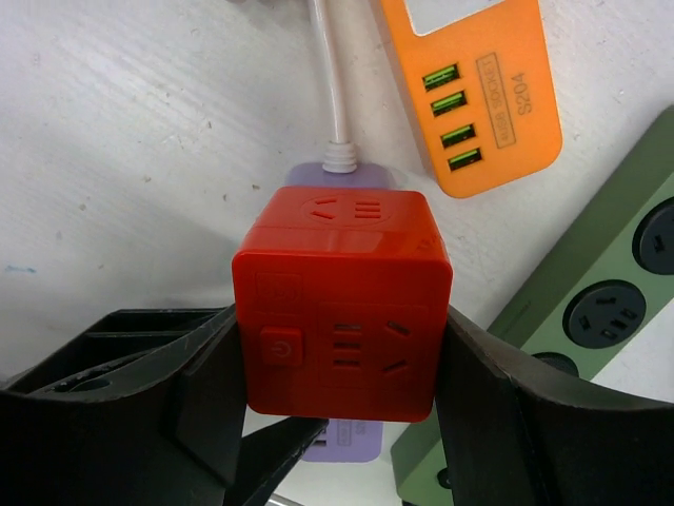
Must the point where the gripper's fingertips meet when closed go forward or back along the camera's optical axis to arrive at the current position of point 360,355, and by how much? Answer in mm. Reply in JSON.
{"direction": "back", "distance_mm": 30}

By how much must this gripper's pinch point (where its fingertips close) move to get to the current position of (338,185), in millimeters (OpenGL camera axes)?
(-2, 50, -31)

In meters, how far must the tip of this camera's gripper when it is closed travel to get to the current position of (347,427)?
0.096

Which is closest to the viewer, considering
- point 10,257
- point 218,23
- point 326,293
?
point 326,293

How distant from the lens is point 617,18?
16.2 cm

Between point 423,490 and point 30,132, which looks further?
point 423,490

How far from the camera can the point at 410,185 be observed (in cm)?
19.1

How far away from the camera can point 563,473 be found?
0.202 ft

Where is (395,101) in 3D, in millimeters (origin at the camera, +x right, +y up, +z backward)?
(21, 67, -175)

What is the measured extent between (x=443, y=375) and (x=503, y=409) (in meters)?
0.045

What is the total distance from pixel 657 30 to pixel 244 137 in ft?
0.572

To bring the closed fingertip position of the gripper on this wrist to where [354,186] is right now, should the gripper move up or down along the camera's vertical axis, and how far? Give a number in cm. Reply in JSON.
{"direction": "up", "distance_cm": 5.0}

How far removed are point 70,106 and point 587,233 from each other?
0.236 meters

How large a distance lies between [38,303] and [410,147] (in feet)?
0.685

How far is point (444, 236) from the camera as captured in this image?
0.665 feet

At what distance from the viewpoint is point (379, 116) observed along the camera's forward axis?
17.8 cm

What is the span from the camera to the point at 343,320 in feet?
0.376

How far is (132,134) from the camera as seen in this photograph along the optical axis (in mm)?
180

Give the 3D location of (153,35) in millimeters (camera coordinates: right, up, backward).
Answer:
(-77, 90, -164)

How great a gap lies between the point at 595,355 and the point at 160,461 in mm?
202

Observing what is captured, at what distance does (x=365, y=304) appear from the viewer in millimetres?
112

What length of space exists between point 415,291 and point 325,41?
0.113 meters

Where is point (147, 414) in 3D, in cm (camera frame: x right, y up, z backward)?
(-3.1, -2.4, -6.4)

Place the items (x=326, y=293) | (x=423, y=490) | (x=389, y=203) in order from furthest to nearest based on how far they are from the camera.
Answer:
(x=423, y=490) → (x=389, y=203) → (x=326, y=293)

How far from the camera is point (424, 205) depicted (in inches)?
5.55

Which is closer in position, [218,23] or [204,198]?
[218,23]

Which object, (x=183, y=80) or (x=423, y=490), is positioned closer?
(x=183, y=80)
